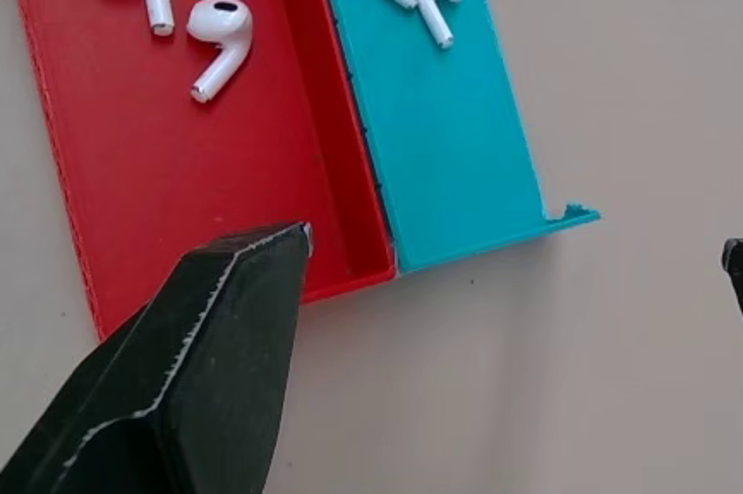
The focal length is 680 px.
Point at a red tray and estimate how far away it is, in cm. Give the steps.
Pixel: (165, 174)
Edge pixels: (36, 77), (327, 4)
Size in pixels = √((327 - 36)² + (77 - 4)²) = 300 px
Physical size ≈ 7.9 cm
Depth = focal length × physical size / size in pixels = 680 × 7.9 / 300 = 17.9 cm
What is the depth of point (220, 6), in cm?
19.7
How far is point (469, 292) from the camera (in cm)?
22.6
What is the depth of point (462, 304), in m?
0.224
